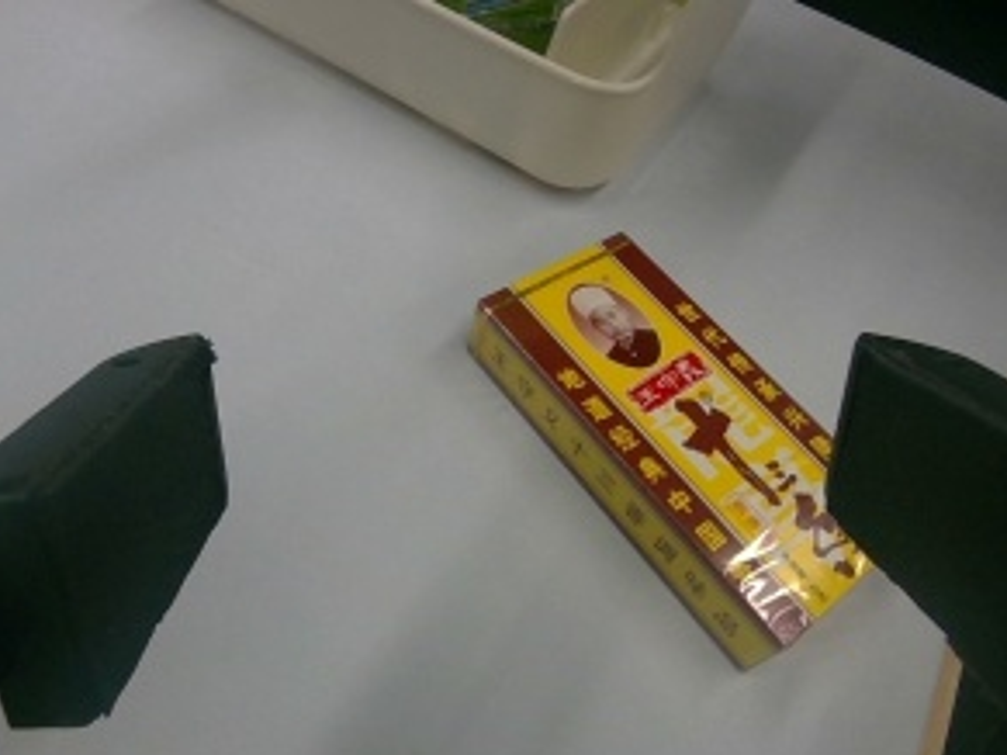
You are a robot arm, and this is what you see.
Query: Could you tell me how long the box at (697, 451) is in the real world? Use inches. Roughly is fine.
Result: 5 inches
